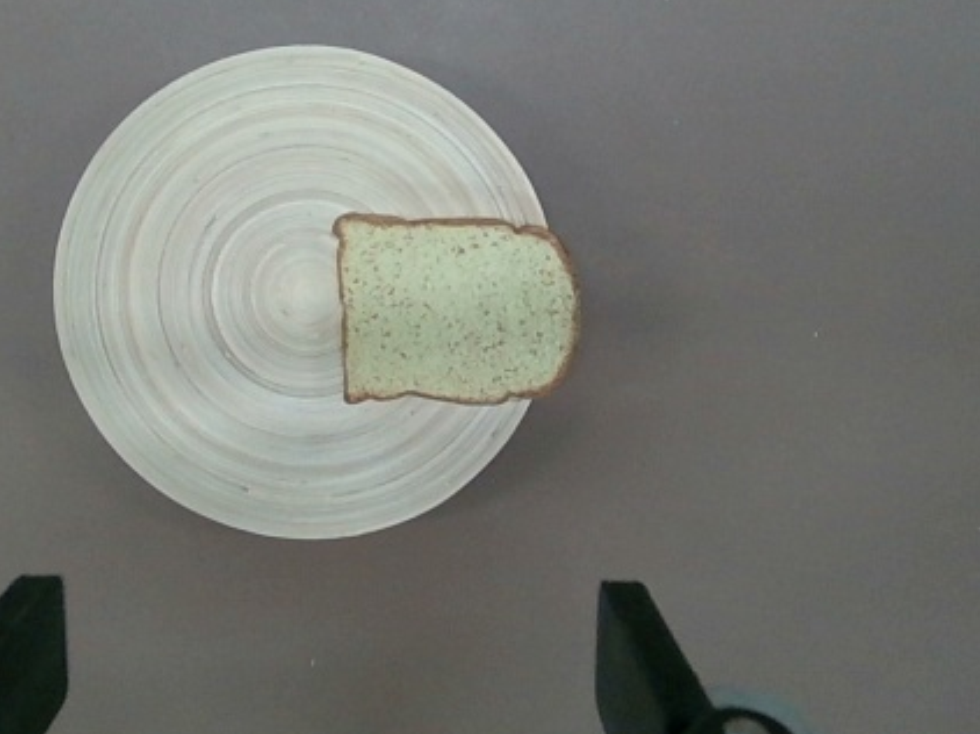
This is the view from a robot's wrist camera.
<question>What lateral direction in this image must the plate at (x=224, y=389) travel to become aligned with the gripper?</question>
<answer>Right.</answer>
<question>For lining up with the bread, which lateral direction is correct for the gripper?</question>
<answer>Right.</answer>
